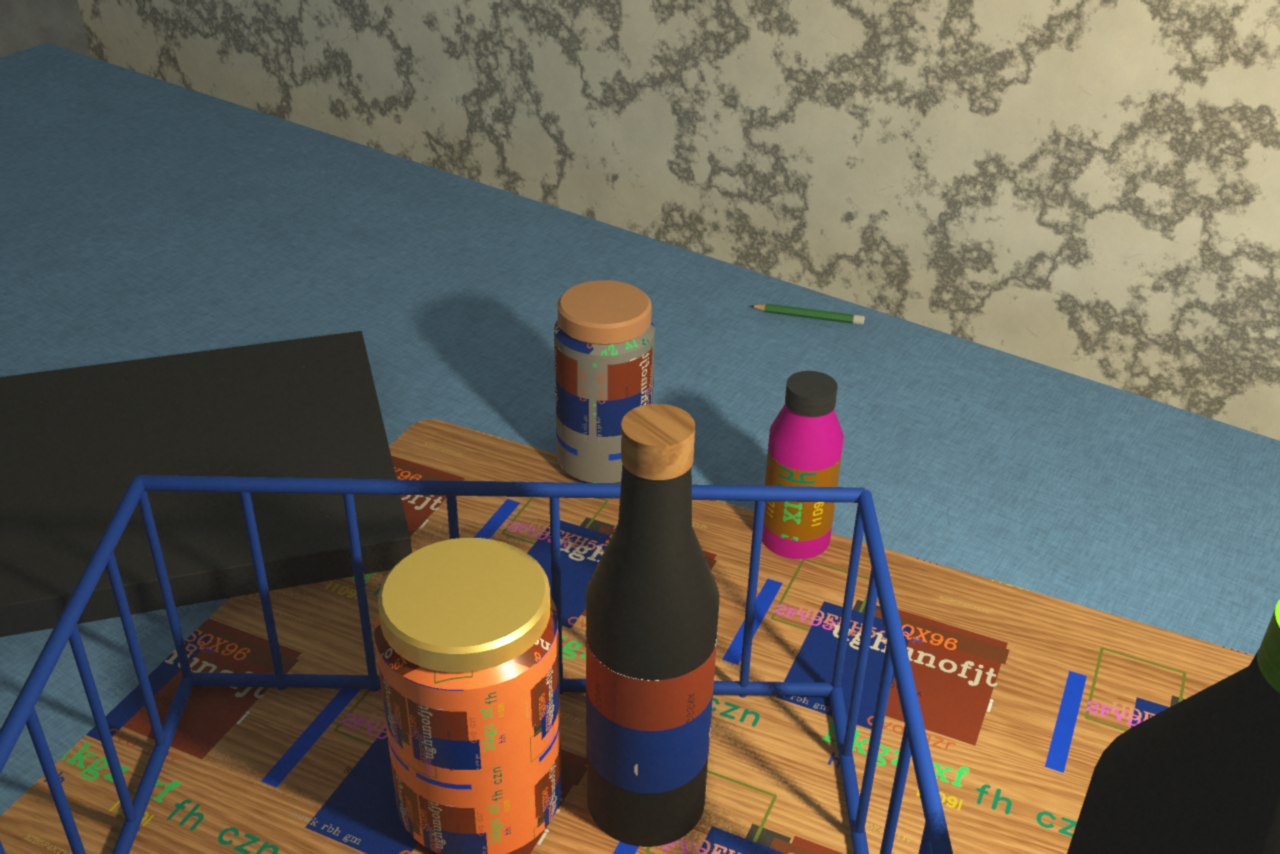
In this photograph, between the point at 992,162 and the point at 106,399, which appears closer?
the point at 106,399

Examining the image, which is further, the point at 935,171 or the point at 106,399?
the point at 935,171

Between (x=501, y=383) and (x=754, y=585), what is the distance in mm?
360

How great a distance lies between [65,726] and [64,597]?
0.082 metres

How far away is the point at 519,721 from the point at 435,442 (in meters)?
0.362

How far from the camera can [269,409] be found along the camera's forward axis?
90.5 centimetres

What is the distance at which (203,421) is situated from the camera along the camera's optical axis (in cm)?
89.2

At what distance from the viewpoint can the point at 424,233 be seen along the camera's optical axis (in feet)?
3.863

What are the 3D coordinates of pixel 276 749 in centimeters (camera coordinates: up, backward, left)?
(-16.9, -69.0, 19.0)

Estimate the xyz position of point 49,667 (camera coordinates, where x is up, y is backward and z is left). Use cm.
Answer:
(-9.9, -54.1, 24.2)

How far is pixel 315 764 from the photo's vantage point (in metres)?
0.683

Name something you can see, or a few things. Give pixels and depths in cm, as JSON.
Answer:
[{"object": "jar", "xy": [471, 695], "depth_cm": 56.7}]

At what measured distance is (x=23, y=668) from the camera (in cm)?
73.5

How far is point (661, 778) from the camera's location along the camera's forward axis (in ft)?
2.023

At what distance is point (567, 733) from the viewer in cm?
70.3

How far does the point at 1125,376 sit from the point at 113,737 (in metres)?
0.779

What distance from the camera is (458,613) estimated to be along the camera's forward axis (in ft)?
1.882

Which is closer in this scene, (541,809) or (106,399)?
(541,809)
